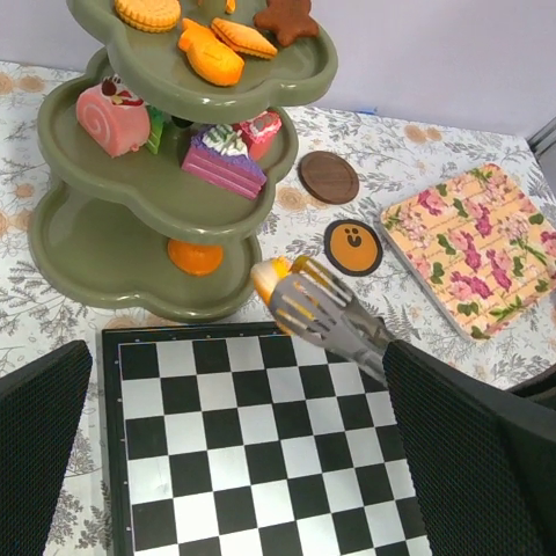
[INFO] the orange toy pastry located at column 214, row 60 horizontal side vs hand: left
[INFO] finger-to-chessboard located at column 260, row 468 gap: 339 mm
